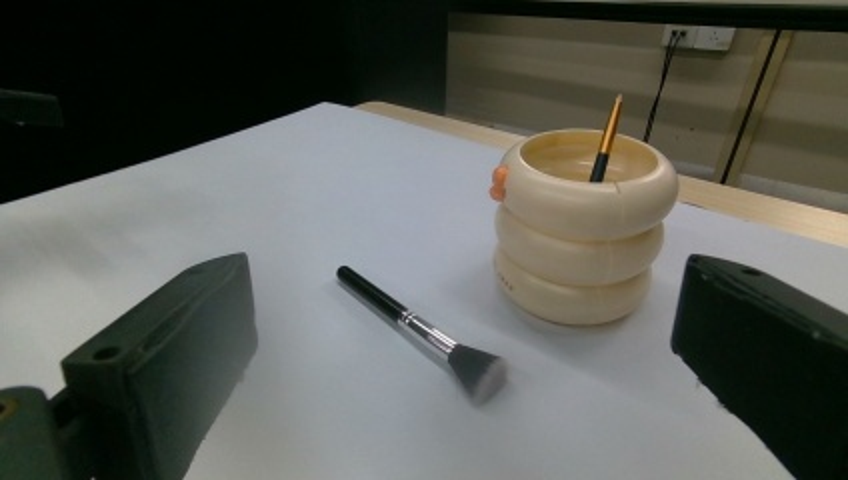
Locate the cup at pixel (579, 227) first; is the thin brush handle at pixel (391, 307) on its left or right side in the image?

Left.

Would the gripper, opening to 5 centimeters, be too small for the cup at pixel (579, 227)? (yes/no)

Yes.

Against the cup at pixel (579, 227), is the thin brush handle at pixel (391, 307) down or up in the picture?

Down.

